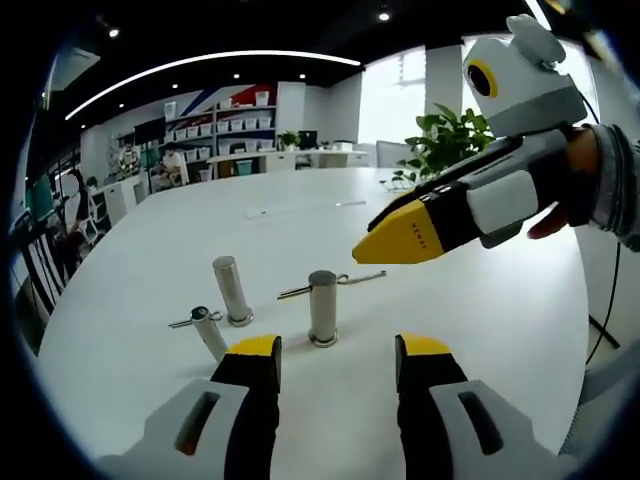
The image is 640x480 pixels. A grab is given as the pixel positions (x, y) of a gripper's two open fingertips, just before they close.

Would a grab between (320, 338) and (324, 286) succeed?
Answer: Yes

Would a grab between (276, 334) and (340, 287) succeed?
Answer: Yes

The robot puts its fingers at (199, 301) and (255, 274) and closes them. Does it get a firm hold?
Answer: Yes

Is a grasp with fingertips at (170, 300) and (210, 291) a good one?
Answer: No

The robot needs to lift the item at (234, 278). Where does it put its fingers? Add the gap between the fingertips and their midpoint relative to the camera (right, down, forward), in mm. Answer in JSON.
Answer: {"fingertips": [[209, 296], [252, 284]], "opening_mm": 42, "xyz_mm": [-89, 39, 166]}

